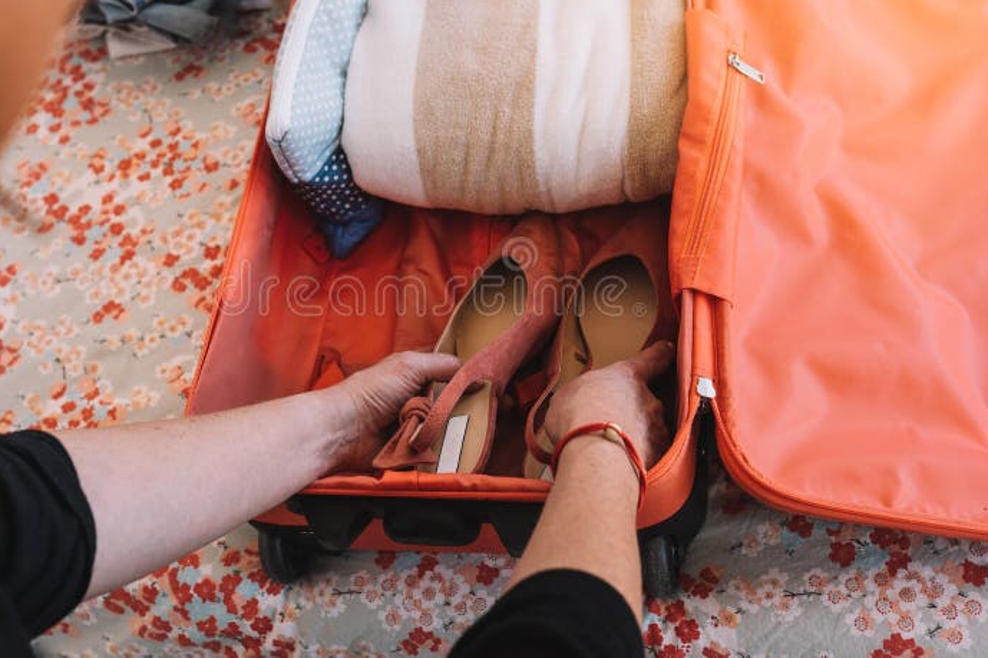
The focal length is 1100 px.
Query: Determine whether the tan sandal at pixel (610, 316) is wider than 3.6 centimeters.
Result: Yes.
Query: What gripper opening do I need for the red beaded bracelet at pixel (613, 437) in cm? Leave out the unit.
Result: 5
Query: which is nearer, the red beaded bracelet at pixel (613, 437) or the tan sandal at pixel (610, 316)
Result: red beaded bracelet
